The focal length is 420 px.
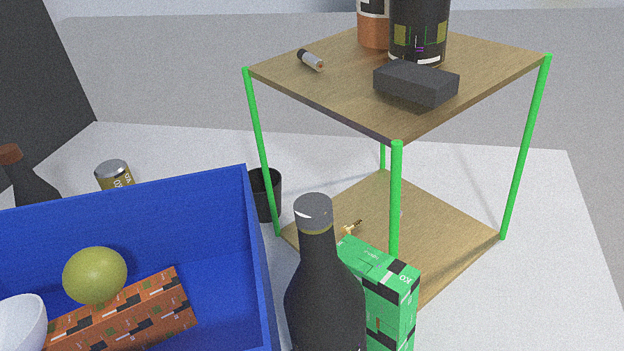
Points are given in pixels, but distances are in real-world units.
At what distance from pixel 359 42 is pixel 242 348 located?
44.0 cm

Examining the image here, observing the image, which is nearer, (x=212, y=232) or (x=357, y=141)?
(x=212, y=232)

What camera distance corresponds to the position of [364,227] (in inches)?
27.84

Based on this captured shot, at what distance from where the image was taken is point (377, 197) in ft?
2.510

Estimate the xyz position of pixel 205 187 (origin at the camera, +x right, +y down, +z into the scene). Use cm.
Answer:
(-15.4, 1.8, 61.0)

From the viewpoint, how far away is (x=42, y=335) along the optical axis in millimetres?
447

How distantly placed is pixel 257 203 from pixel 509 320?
41.3 centimetres

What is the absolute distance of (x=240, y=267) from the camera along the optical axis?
67.1 cm

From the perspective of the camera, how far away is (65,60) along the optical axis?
1035 millimetres

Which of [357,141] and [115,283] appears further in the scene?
[357,141]

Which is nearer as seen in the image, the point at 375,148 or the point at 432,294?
the point at 432,294

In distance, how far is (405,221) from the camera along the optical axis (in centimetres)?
70.9

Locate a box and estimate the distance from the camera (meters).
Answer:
[384, 294], 0.430 meters

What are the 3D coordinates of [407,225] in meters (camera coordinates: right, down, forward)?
(0.160, 0.083, 0.702)

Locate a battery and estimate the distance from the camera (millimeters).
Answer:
(310,60), 512 millimeters

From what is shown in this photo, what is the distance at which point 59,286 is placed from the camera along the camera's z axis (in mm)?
662

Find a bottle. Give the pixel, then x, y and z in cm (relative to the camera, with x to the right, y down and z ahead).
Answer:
(322, 285), at (0.9, 9.1, 34.8)

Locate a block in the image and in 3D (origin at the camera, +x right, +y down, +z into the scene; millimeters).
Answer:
[416,82], at (103, -92, 416)

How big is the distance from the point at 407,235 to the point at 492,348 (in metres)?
0.208

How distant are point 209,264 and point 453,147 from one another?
1.787ft

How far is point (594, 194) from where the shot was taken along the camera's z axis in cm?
201.2
